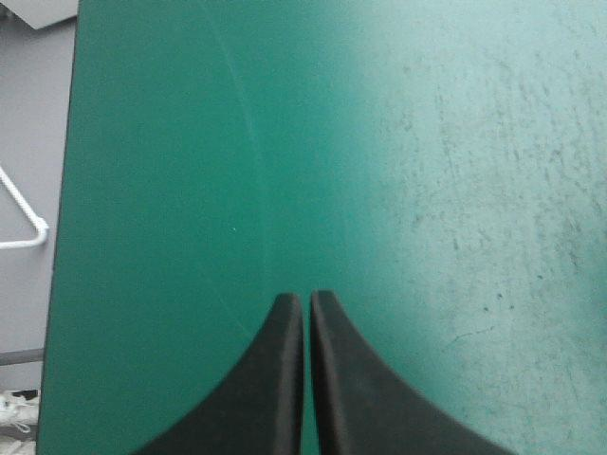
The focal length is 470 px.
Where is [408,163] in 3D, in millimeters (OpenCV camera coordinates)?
(86, -32, 372)

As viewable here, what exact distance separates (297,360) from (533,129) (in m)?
0.326

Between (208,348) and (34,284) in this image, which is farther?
(34,284)

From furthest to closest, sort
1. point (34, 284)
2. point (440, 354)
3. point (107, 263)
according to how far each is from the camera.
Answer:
1. point (34, 284)
2. point (107, 263)
3. point (440, 354)

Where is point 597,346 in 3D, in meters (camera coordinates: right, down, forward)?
(0.194, 0.093, 0.310)

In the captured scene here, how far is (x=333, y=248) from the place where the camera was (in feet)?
1.208

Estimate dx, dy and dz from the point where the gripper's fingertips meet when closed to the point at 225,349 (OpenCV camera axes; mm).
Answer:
(-60, 82, 248)

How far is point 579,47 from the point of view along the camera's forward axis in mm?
363

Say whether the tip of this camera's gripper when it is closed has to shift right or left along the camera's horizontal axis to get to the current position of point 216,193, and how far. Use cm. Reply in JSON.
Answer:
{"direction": "left", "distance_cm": 7.4}

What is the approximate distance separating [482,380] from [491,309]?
0.048 metres

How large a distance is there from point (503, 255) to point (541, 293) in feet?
0.113

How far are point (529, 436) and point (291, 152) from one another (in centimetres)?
26.6

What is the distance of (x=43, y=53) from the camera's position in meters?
1.508

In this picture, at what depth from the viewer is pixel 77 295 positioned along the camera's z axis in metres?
0.411

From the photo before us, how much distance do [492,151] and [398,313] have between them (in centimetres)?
14.2

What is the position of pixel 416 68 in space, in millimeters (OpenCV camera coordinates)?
(97, -113, 392)

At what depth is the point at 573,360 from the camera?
311mm

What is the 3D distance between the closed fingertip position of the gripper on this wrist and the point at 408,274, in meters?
0.244

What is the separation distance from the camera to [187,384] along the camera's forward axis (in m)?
0.368

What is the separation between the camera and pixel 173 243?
1.323ft

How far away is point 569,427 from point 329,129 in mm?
270

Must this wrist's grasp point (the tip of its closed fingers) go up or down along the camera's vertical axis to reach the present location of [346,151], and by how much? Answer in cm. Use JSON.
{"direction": "up", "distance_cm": 7.6}

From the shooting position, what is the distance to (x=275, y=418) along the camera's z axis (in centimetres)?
6.7

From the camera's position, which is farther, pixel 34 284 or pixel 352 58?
pixel 34 284

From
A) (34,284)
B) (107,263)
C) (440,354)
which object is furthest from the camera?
(34,284)

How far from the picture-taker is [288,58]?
1.394 feet
